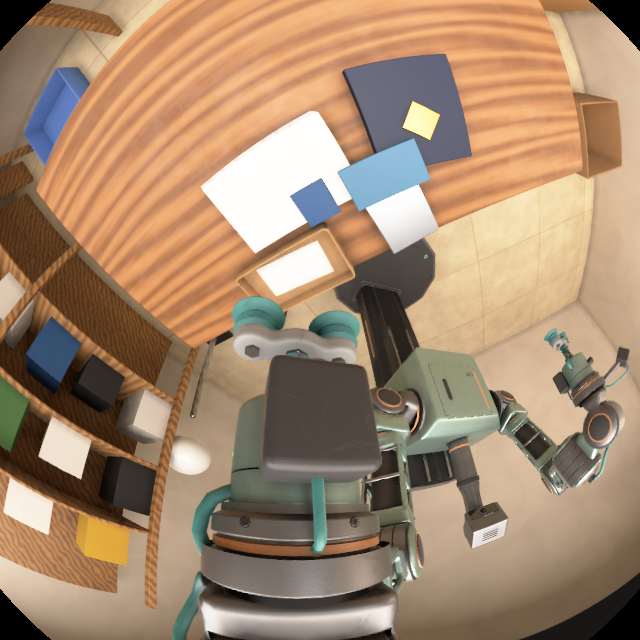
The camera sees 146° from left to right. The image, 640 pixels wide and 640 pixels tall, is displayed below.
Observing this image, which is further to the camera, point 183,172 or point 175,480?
point 175,480

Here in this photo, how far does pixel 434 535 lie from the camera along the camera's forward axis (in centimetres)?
134.7

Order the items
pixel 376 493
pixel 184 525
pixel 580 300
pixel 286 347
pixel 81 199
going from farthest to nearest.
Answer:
pixel 580 300 → pixel 184 525 → pixel 81 199 → pixel 376 493 → pixel 286 347

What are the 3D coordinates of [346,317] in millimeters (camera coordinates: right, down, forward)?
(16, -1, 149)

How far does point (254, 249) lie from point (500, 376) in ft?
7.892

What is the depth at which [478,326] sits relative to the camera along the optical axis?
191.8 cm

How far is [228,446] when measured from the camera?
2122 millimetres

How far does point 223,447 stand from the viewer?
2.062 m

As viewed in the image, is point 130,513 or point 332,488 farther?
point 130,513

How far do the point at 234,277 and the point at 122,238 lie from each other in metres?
0.323

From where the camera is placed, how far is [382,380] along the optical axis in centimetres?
87.2

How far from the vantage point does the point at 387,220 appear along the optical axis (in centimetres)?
47.3

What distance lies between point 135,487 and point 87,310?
1204 millimetres

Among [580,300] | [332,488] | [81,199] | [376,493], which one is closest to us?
[332,488]

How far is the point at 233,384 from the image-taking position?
2334 mm

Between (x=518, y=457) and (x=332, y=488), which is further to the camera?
(x=518, y=457)

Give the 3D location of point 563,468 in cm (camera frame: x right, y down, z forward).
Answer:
(38.8, 23.6, 21.3)

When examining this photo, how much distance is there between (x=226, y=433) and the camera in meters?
2.182

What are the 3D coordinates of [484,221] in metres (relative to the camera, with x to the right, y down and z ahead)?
(1.025, -0.613, 1.253)

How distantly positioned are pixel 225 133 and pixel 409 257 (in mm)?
1012

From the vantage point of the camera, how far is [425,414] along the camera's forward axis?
1.805 ft

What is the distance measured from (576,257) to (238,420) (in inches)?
108.40

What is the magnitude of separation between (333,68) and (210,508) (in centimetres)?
55.1
